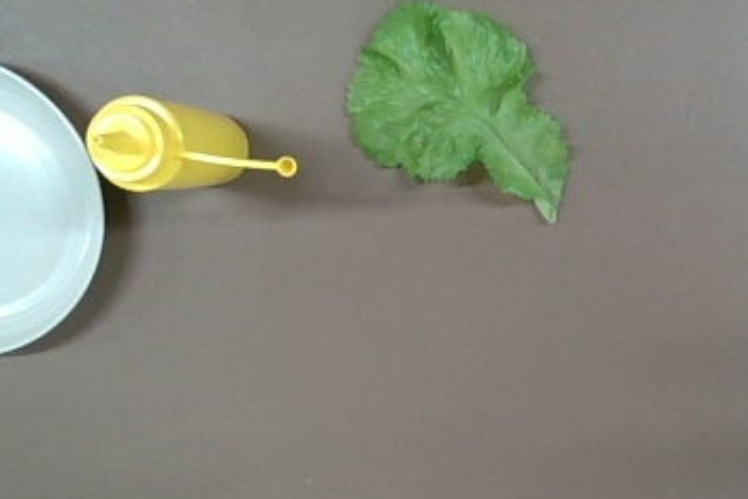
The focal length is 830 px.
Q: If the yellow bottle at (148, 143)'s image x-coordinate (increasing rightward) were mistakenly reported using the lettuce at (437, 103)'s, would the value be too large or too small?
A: Too large.
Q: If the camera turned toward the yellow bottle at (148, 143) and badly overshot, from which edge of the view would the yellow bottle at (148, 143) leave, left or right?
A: Right.
